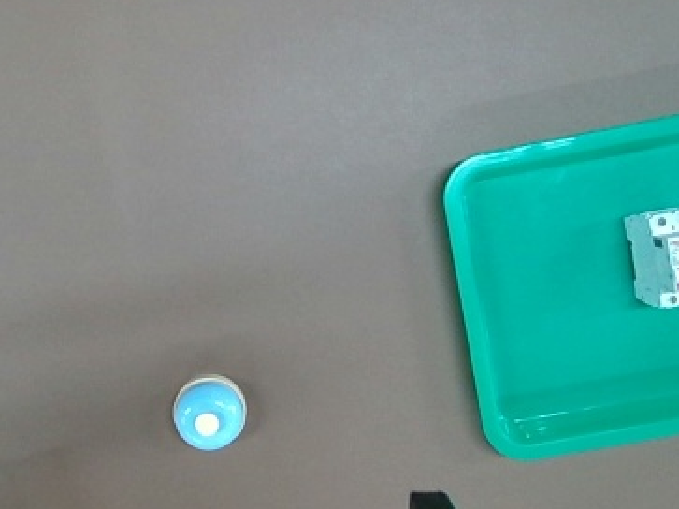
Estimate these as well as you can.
Along the viewing direction, how far away is the spot at 571,154, in centimetres? Leave out the unit.
Answer:
63.5
Depth reading at the green tray at 614,438, in centimetres? Leave out the unit.
Answer:
65.2
In the actual world, the spot at 283,156 is how far from the green tray at 614,438, in centimetres? Leave out the unit.
Answer:
37.2
the depth at the spot at 548,384, in centimetres? Leave out the unit.
Answer:
66.5
What's the range from the camera to the spot at 210,130, in centimetres? Leave out the unit.
Answer:
61.8
Find out if the spot at 283,156 is farther than 40 cm from the camera
Answer:
Yes.
Along the viewing direction, how far away is the spot at 621,234, in centimetres? Leave out the unit.
Answer:
65.7
